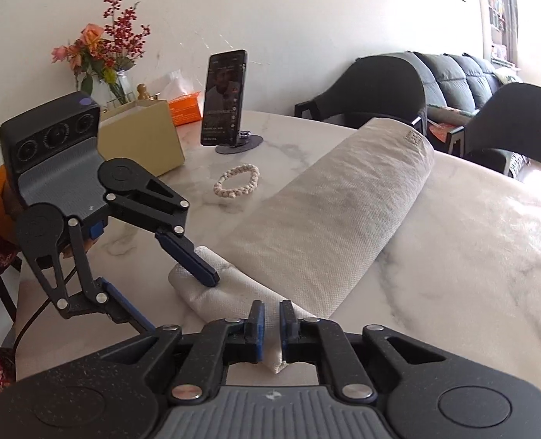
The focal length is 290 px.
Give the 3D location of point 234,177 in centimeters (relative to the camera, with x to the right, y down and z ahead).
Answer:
(-4.9, -5.8, 39.2)

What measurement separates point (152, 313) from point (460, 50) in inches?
125.01

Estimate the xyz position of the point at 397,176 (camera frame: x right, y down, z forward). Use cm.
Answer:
(12.2, -4.3, 25.9)

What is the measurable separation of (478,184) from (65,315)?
0.433 meters

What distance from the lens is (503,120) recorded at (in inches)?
25.98

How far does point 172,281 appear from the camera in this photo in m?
0.225

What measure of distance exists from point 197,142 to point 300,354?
54.9 cm

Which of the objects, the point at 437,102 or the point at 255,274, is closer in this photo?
the point at 255,274

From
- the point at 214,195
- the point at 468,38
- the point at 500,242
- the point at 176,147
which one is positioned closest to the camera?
the point at 500,242

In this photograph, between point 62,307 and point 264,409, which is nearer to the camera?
point 264,409

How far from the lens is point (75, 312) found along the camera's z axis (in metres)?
0.152

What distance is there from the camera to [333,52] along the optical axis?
3.843 ft

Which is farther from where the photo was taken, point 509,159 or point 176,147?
point 509,159

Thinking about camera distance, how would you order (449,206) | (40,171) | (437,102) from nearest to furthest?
1. (40,171)
2. (449,206)
3. (437,102)

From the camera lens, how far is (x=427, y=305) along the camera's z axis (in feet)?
0.584

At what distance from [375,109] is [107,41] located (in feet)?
3.222

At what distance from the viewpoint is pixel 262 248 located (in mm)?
230

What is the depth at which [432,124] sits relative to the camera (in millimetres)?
1000

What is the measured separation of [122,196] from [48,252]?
0.079 m

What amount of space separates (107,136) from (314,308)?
0.378 meters

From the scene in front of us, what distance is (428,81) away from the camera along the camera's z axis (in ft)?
4.462

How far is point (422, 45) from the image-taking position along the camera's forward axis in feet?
5.205

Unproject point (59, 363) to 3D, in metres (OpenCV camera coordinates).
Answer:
(-0.184, 0.120, 0.177)
